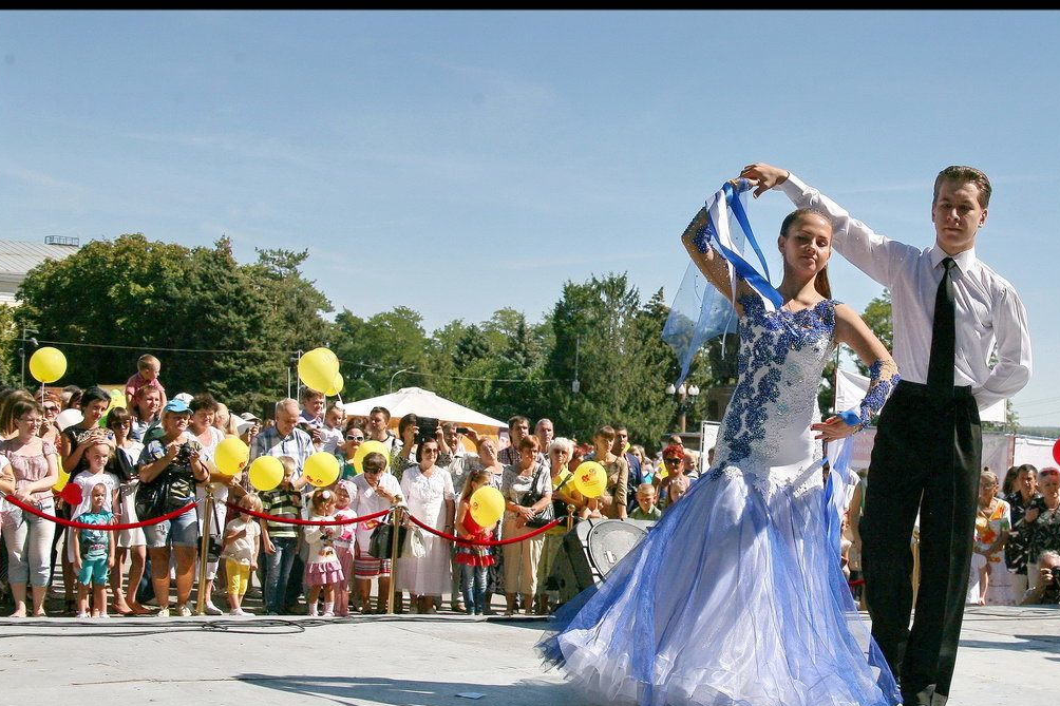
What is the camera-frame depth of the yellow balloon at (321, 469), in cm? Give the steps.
Opposite edges: (302, 470), (340, 470)
True size parallel to the image plane ≈ 31.1 cm
Apparent size = 340 − 302 = 38 px
Focal length ≈ 1180 px
Distance = focal length × true size / apparent size = 1180 × 31.1 / 38 = 965.7 cm
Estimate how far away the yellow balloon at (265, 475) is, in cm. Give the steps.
Opposite edges: (247, 473), (284, 473)
True size parallel to the image plane ≈ 28.4 cm
Apparent size = 284 − 247 = 37 px
Distance = focal length × true size / apparent size = 1180 × 28.4 / 37 = 905.7 cm
